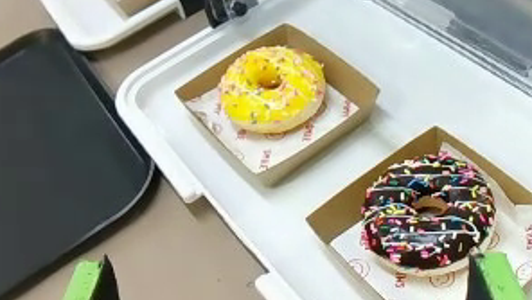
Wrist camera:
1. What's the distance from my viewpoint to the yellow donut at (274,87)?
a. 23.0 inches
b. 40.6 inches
a
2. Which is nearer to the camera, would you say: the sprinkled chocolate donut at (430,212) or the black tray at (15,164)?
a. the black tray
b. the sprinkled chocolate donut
b
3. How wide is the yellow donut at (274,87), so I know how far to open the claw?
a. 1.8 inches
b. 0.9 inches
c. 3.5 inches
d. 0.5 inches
c
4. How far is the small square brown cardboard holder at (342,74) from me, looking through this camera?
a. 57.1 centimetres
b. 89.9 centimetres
a
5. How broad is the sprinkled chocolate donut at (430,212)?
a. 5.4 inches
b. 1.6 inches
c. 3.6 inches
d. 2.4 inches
c
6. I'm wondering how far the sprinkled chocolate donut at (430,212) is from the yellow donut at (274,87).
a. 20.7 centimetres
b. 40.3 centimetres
a
